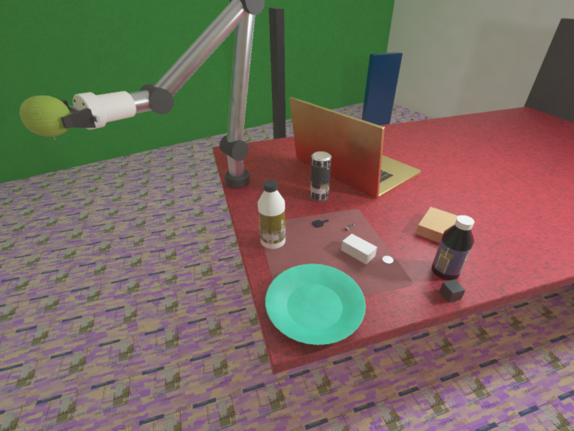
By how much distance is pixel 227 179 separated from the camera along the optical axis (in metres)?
0.961

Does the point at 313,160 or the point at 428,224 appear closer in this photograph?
the point at 428,224

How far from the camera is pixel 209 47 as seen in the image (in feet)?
2.469

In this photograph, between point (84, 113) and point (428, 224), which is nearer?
point (84, 113)

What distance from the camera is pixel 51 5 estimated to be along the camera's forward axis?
2.019 meters

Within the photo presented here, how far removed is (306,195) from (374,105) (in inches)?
83.57

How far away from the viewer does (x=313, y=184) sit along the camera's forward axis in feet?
2.892

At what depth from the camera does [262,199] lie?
0.689 m

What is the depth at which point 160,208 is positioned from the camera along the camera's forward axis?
2.061m

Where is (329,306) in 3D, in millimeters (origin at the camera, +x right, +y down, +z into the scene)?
(82, 174, 611)

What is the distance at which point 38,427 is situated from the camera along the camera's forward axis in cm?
104.7

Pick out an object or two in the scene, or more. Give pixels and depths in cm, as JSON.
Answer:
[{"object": "bottle", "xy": [453, 249], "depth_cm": 62.1}, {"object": "plate", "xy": [315, 304], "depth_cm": 61.5}, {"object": "box", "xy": [359, 248], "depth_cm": 70.5}, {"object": "can", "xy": [320, 176], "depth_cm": 85.5}]

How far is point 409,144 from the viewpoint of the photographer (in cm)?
122.5

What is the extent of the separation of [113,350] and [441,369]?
126.8cm

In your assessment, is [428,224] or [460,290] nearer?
[460,290]

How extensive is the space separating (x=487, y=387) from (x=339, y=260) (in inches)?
35.03

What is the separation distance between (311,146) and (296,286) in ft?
1.732

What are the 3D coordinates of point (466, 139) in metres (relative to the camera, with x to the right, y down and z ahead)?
(0.702, -0.297, 1.253)
